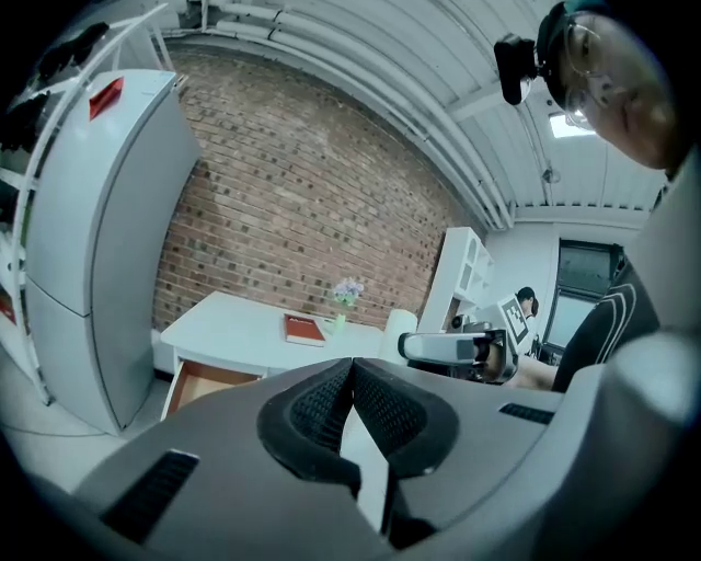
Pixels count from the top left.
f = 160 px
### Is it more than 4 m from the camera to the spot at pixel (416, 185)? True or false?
False.

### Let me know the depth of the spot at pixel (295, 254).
1.10 m.

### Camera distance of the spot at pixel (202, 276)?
0.83 m.

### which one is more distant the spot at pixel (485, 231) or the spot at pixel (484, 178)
The spot at pixel (485, 231).

